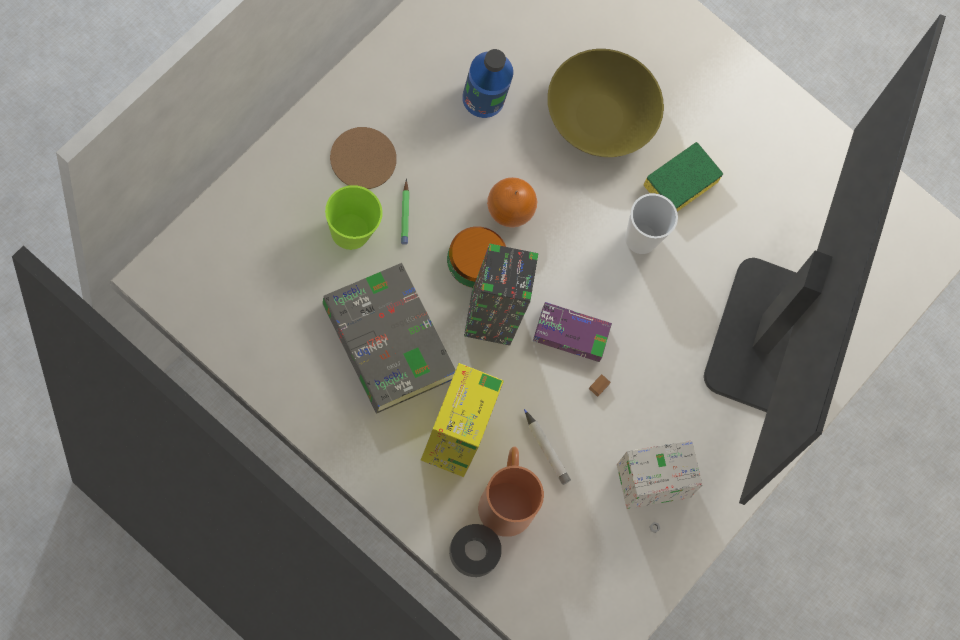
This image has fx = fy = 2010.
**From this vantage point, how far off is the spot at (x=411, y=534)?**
About 9.1 feet

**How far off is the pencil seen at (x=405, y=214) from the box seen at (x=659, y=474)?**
About 1.7 feet

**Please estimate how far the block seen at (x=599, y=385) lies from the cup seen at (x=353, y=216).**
About 1.4 feet

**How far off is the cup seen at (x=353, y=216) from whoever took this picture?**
About 9.5 feet

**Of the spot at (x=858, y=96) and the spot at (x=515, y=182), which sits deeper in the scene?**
The spot at (x=858, y=96)

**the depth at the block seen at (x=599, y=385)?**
About 9.4 feet

